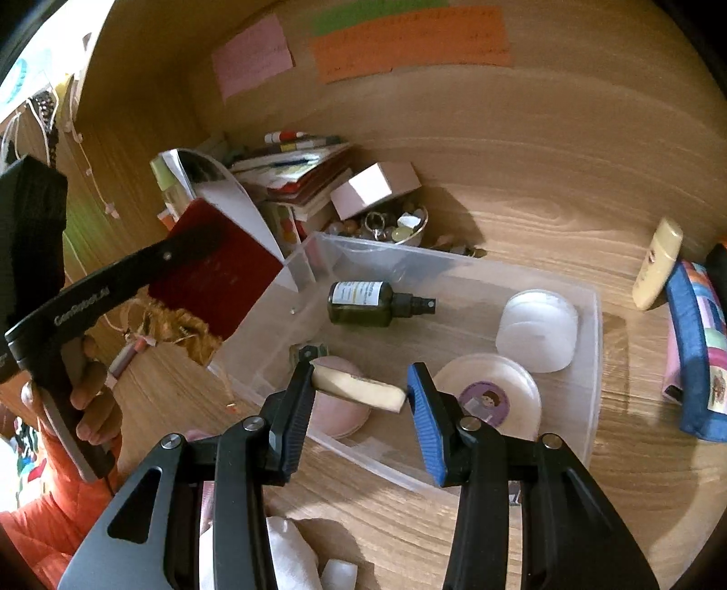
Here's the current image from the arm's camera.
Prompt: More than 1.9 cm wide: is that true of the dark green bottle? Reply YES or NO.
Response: YES

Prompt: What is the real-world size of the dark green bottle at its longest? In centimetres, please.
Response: 9.3 cm

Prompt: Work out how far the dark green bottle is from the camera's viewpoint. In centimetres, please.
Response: 23.5 cm

